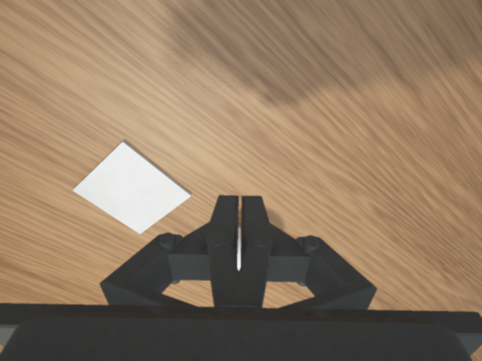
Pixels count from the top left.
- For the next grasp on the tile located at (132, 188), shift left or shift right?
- left
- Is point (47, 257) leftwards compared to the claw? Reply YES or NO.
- YES
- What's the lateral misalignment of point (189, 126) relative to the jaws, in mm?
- left 27 millimeters
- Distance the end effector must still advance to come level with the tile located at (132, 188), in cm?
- approx. 5.4 centimeters
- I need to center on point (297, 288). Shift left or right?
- right
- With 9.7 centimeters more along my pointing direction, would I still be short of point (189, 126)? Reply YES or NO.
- NO
